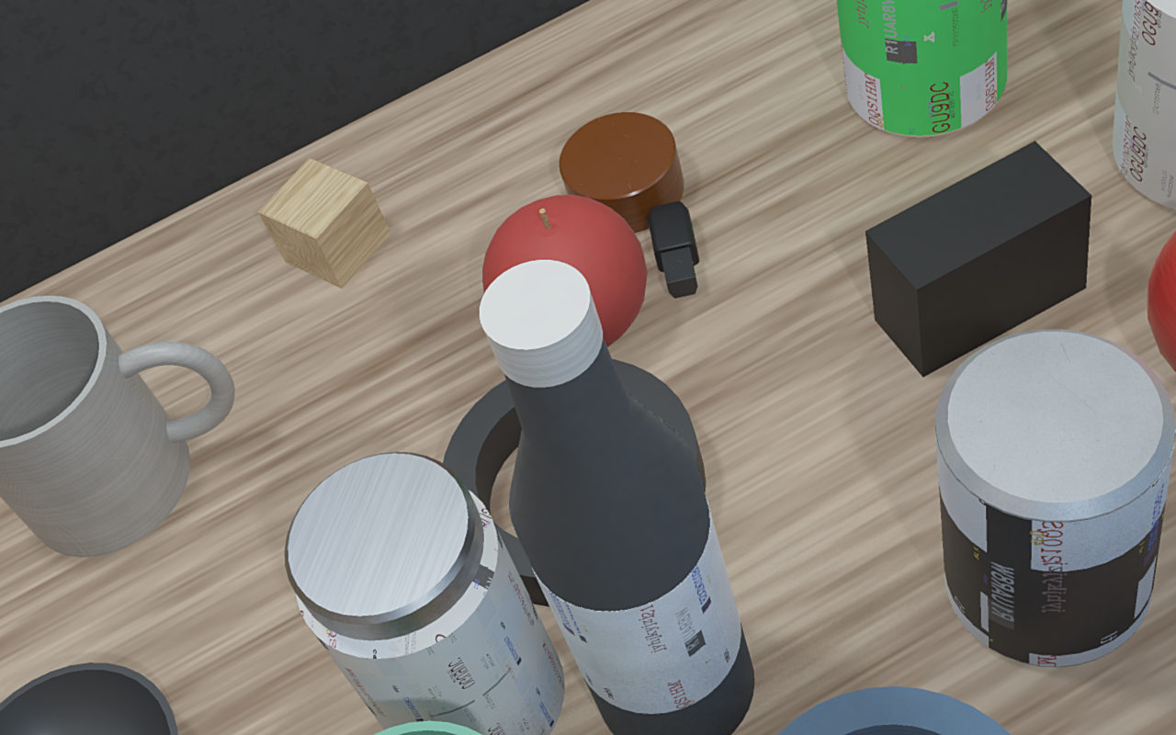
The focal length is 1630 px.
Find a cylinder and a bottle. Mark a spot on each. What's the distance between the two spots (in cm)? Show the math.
Cylinder: at (624, 165), depth ≈ 73.9 cm
Bottle: at (615, 519), depth ≈ 47.4 cm
Difference across the image ≈ 13.6 cm
Depth difference = 73.9 - 47.4 = 26.5 cm
Distance = √(difference across the image² + depth difference²) = √(13.6² + 26.5²) = 29.8 cm
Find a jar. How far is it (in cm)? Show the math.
Position in the image: (422, 599)
Edges: (331, 656), (515, 567)
Apparent size = √((515 - 331)² + (656 - 567)²) = 204 px
Actual size ≈ 6.7 cm
Depth = focal length × actual size / apparent size = 1630 × 6.7 / 204 = 53.5 cm
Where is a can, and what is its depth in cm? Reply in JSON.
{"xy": [1053, 493], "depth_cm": 50.2}
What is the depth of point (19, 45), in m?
0.975
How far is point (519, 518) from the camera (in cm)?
49.4
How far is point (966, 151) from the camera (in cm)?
73.7
